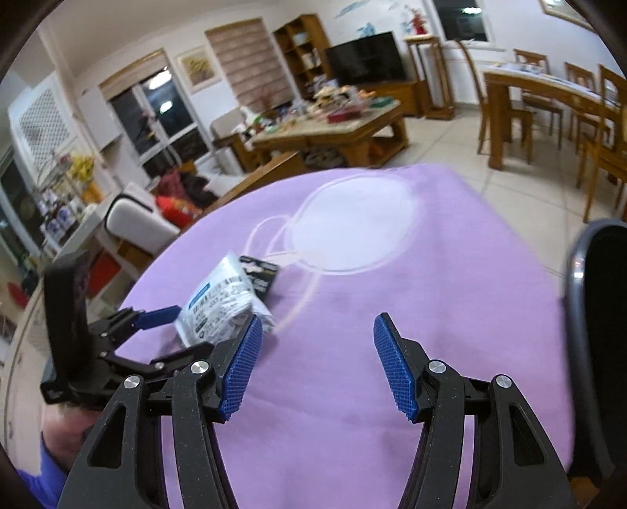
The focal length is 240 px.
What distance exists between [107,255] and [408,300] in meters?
1.394

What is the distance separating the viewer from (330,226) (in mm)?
292

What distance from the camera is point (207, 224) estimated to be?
43.8 centimetres

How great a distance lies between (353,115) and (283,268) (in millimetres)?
1906

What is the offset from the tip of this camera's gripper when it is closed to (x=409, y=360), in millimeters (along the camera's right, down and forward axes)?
(37, 2, -43)

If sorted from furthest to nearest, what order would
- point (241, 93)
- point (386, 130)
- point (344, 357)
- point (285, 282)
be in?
point (241, 93) > point (386, 130) > point (285, 282) > point (344, 357)

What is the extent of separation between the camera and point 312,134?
1779 mm

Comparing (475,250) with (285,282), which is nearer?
(475,250)

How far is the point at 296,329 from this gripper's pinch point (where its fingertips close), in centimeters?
8.5

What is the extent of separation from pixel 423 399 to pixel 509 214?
64.96 inches

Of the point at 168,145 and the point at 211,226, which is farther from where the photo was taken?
the point at 168,145

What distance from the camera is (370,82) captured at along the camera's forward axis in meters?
2.879

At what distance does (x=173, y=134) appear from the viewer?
283.7cm

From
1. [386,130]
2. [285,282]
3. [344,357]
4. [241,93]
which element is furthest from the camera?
[241,93]

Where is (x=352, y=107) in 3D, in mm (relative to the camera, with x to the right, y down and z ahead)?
(326, -1326, 1747)

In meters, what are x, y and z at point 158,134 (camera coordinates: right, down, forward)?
(-2.289, -1.886, 2.650)

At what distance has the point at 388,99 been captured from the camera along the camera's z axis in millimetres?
1755

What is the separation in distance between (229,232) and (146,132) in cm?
364.7

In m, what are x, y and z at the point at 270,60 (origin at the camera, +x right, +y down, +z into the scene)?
(-0.811, -3.724, 3.250)

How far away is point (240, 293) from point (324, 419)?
0.407 feet

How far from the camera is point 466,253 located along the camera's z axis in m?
0.196

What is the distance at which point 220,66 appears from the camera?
2.772 m

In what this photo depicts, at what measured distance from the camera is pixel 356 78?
2971 millimetres

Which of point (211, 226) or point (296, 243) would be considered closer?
point (296, 243)

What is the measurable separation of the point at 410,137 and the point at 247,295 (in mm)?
2729

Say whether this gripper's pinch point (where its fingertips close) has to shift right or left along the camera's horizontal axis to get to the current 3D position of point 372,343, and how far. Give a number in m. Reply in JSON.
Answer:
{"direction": "right", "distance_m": 0.043}

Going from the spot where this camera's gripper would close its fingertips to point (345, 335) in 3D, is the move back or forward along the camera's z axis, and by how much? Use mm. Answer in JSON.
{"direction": "forward", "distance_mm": 59}
